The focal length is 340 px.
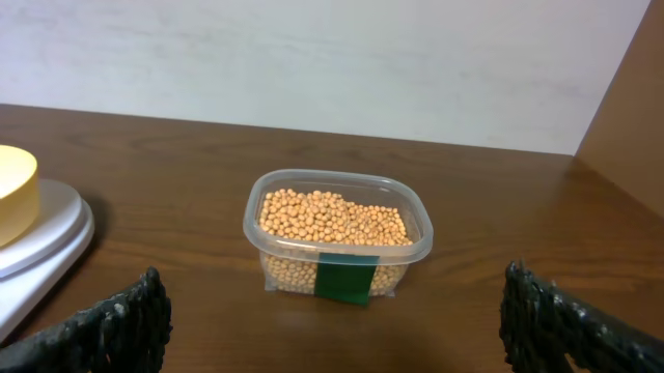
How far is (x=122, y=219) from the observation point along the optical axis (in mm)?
359

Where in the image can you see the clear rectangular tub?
(337,244)

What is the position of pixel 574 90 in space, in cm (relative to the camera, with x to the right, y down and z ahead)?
(44.8, -17.2, 60.8)

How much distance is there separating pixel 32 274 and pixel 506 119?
703mm

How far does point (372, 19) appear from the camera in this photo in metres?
0.529

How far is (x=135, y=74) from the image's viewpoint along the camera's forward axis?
1.813ft

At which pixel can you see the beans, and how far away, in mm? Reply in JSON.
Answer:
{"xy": [332, 220], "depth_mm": 300}

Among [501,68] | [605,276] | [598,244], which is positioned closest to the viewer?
[605,276]

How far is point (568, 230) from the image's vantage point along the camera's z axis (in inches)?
16.97

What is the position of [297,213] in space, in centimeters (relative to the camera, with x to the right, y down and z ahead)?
(-2.8, 2.6, 29.8)

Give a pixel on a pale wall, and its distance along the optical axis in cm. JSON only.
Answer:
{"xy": [311, 62], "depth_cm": 55.9}

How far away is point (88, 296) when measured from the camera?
0.274 metres

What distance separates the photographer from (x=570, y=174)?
1.908 ft

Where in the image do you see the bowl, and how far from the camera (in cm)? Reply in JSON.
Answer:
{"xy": [16, 192], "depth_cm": 25.3}

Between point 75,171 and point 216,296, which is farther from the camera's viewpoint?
point 75,171

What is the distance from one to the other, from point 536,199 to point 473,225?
14.8cm

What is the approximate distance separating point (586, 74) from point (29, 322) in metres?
0.822

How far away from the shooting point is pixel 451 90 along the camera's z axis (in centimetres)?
59.6

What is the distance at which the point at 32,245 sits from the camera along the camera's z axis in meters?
0.265

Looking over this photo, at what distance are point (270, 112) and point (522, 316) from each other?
1.837 feet

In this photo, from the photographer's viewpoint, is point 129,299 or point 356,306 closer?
point 129,299
